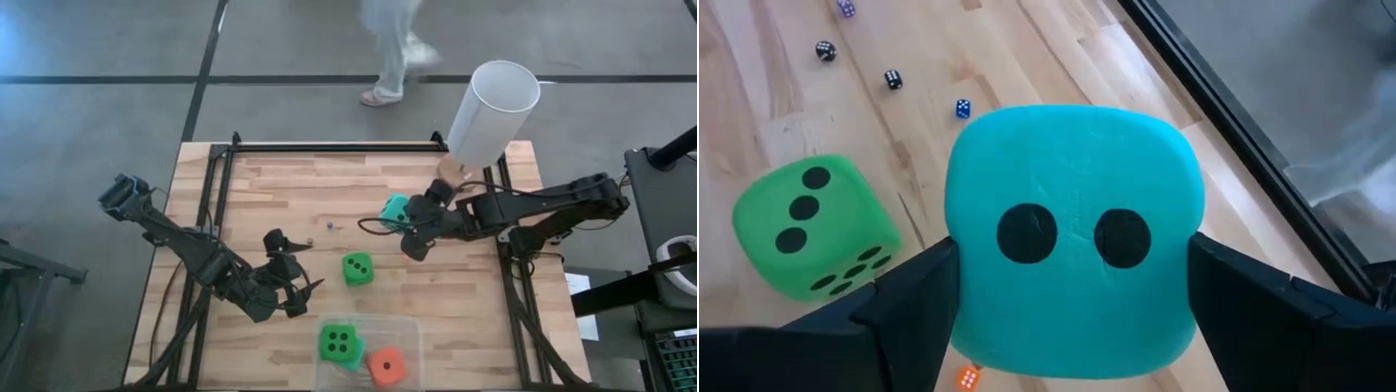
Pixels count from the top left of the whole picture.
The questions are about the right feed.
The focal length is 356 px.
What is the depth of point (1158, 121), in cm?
10.7
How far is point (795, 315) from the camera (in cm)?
26.9
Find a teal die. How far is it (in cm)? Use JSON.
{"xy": [1074, 240], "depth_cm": 10.0}
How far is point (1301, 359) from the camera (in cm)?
6.2
